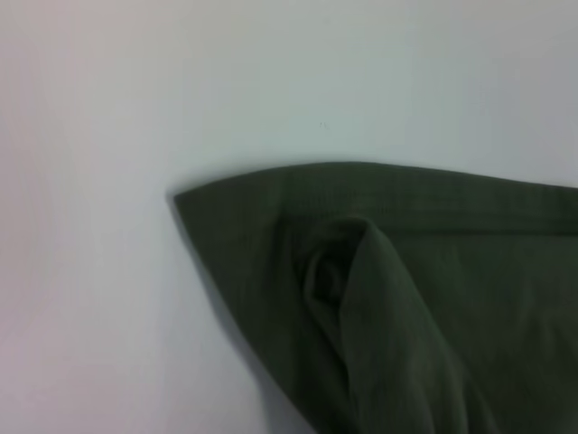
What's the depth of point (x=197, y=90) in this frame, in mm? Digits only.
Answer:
218
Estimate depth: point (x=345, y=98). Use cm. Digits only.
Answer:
25.8
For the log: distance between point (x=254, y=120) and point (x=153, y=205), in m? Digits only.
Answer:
0.057
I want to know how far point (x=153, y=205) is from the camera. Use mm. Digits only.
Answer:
202
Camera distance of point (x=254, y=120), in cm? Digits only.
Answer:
23.0
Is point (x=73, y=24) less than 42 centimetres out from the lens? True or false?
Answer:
true
